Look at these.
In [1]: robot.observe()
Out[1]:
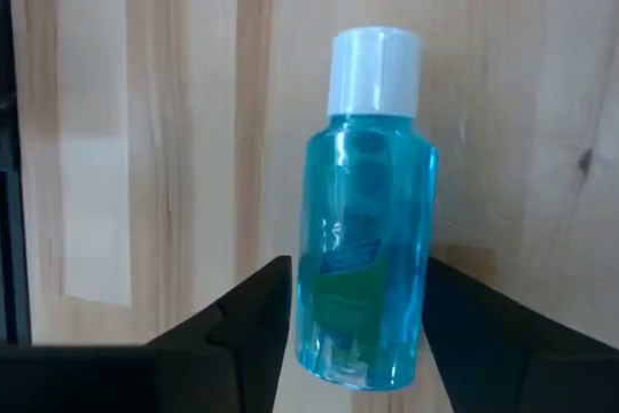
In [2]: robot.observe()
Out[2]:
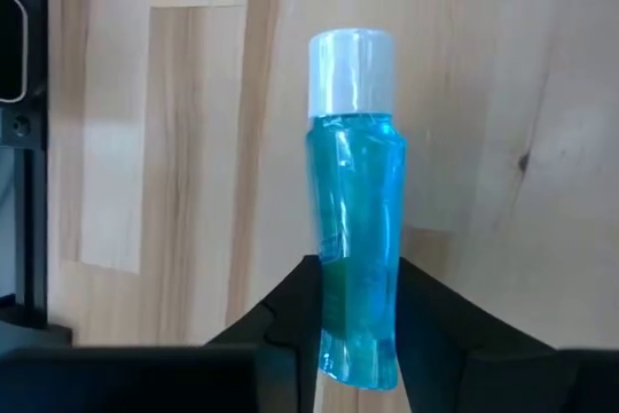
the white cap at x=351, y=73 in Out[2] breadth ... 0.8 in
